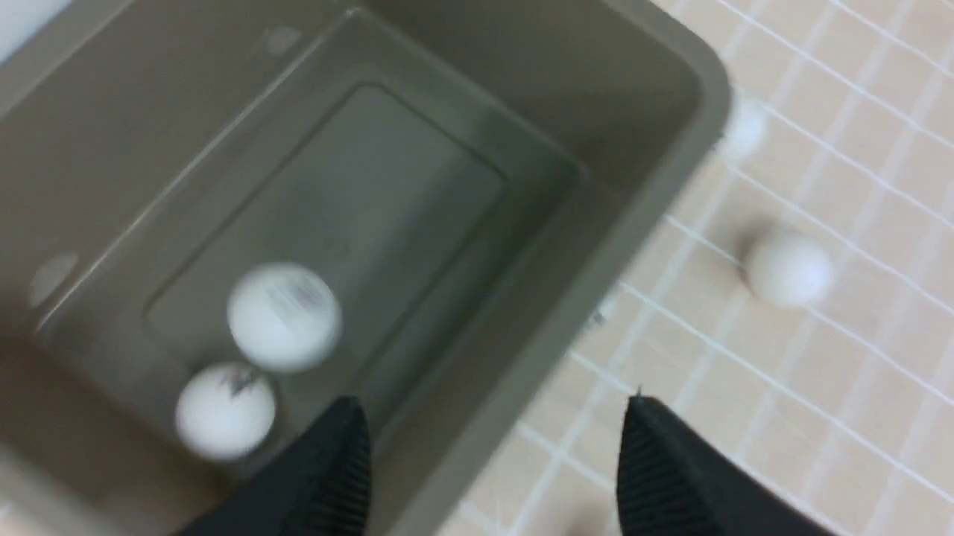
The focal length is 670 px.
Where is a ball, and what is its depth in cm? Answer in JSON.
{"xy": [790, 269], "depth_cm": 33.7}
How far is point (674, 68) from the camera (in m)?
0.30
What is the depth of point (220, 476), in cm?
30.7
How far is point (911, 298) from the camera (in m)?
0.38
